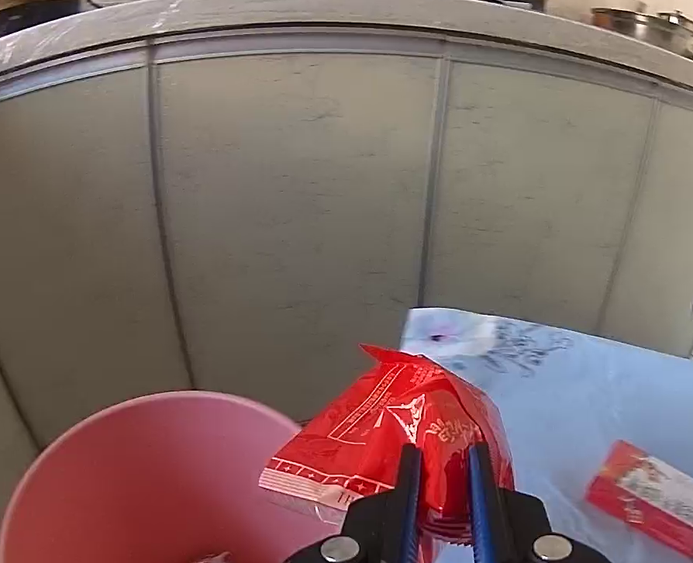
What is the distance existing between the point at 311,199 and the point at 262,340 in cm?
24.5

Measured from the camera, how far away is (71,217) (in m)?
0.621

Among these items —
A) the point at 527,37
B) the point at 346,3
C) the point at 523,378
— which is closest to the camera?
the point at 523,378

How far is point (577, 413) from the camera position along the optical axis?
310mm

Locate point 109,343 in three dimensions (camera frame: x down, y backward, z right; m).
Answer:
(0.088, -0.723, -0.399)

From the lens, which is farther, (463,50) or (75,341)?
(75,341)

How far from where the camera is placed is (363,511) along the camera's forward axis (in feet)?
0.295

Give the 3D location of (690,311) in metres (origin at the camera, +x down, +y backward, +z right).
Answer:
(0.052, -0.922, 0.810)

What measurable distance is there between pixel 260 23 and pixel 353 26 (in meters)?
0.120

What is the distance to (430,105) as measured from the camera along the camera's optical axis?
63.7 cm

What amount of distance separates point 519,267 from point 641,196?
10.96 inches

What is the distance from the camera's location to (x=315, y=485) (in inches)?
4.93

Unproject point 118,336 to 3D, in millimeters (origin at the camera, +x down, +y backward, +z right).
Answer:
(78, -722, -380)

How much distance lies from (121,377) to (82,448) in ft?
1.671

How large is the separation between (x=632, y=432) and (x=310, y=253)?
522mm

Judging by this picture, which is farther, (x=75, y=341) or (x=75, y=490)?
(x=75, y=341)

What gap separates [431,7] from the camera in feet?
1.823

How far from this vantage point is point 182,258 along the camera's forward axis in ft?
2.248

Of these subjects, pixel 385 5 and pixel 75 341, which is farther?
pixel 75 341

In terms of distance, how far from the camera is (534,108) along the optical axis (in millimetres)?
655

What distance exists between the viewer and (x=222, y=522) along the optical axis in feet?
1.193

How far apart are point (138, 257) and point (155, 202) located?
0.291 feet

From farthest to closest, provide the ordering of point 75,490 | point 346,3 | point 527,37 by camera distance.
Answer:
point 527,37
point 346,3
point 75,490
